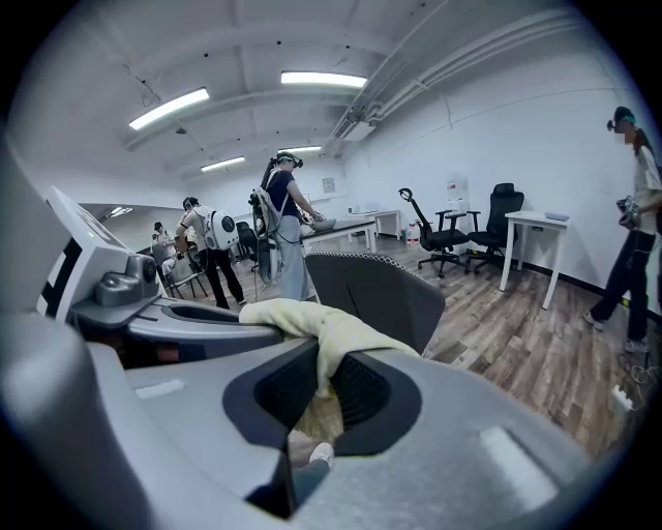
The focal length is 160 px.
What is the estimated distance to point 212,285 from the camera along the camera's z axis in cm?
158.0

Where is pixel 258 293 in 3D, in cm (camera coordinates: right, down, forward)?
(-99.4, 45.9, 207.3)

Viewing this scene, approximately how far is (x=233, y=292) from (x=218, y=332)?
6.938 feet

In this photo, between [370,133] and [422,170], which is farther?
[370,133]

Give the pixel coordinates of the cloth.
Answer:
(314,323)

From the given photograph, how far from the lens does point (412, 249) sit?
2.667 m

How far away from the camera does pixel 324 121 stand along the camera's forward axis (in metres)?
3.316

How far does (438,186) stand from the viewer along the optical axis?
2.213 metres

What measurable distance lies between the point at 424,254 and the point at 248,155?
5.441 metres

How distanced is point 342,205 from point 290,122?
10.374 feet

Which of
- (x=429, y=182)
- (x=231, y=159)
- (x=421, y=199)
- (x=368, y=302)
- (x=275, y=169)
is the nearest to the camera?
(x=368, y=302)

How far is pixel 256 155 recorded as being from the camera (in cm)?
411.7

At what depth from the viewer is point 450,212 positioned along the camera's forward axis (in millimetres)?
1803

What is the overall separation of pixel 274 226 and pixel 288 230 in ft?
0.388

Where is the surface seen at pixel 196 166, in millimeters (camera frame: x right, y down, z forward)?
(-3947, -2828, 3381)

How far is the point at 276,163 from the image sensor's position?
1232mm

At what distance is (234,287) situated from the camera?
1797 mm

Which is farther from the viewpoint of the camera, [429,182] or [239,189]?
[239,189]
